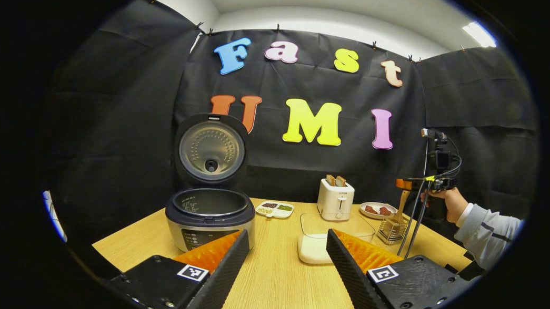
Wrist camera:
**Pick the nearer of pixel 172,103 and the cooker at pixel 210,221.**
the cooker at pixel 210,221

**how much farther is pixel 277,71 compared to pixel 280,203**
12.9 centimeters

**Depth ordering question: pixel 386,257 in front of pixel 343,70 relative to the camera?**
yes

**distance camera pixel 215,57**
95.6 centimeters

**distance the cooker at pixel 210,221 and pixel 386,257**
31.9 centimeters

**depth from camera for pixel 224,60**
95.8 centimeters

